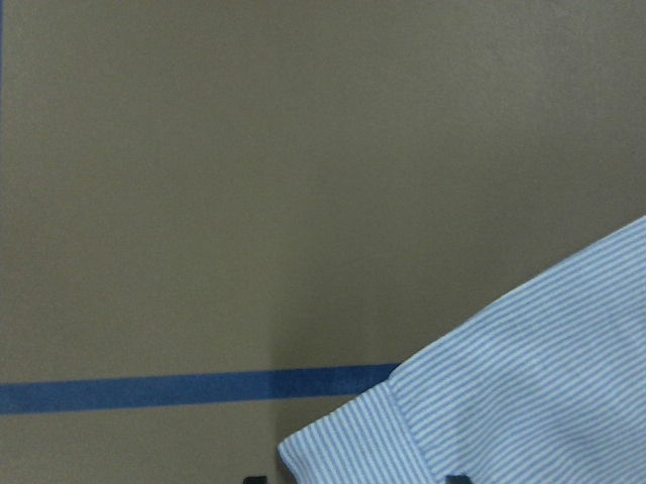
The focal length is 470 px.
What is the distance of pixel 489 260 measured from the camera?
0.175m

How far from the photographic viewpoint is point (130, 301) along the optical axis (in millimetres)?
160

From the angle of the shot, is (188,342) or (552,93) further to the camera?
(552,93)

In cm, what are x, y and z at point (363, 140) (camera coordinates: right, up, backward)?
(1.5, 3.8, -17.3)

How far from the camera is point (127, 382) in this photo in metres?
0.158

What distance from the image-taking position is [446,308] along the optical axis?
6.79 inches

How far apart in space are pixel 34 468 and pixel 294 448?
0.278 feet

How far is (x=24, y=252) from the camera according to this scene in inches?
6.17

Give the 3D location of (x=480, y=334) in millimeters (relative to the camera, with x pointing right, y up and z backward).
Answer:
(57, -33, -171)

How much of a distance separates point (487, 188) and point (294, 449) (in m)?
0.117

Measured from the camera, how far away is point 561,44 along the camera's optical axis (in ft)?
0.607

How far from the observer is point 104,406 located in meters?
0.156

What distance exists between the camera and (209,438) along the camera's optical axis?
159 mm

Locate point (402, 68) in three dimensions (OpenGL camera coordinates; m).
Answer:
(0.030, 0.067, -0.177)

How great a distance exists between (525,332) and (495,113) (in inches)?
3.28

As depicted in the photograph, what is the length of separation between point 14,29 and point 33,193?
2.28 inches

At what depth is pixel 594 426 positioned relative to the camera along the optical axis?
17.2cm

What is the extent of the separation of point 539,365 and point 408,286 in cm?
5.6

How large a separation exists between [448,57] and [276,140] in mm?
74
